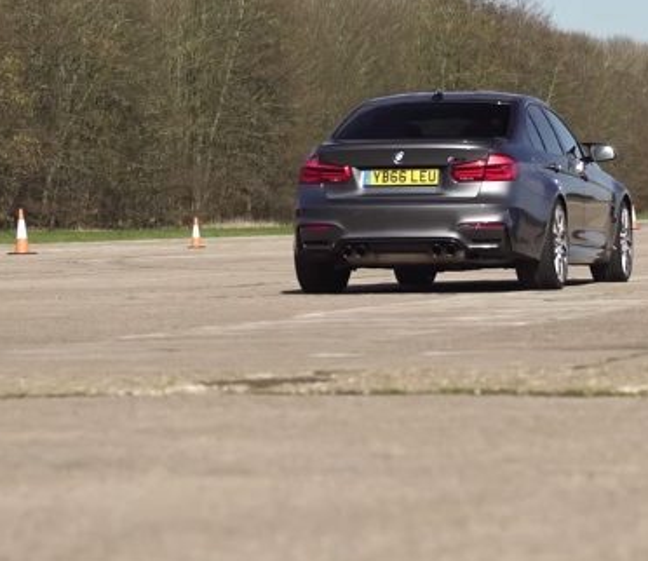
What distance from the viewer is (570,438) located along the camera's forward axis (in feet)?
24.1

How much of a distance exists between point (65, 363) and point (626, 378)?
2942 mm

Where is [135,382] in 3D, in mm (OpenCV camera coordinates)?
(-752, 405, 9432)

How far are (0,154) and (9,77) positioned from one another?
1990 mm

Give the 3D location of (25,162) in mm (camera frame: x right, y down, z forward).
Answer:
(-7825, -3086, 61958)

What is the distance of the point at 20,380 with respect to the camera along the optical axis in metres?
9.77

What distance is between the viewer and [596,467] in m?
6.60

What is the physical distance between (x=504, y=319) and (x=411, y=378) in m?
4.98

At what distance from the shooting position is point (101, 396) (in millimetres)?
9062

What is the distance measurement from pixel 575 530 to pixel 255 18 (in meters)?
69.6

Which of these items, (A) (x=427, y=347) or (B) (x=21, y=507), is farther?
(A) (x=427, y=347)

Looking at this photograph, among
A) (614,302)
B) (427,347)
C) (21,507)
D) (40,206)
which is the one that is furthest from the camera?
(40,206)

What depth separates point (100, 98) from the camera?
227ft

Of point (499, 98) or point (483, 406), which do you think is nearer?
point (483, 406)

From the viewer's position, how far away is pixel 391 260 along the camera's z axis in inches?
712

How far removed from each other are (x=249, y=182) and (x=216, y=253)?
39376 mm

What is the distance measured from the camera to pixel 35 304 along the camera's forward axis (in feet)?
58.3

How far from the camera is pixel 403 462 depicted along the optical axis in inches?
267

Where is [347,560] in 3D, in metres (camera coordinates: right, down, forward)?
(0.05, 0.60, 5.10)

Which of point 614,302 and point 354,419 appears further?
point 614,302

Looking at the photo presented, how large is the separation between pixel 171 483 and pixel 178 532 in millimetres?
878

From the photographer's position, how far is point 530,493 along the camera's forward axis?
240 inches

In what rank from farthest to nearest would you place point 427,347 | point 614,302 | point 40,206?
point 40,206
point 614,302
point 427,347
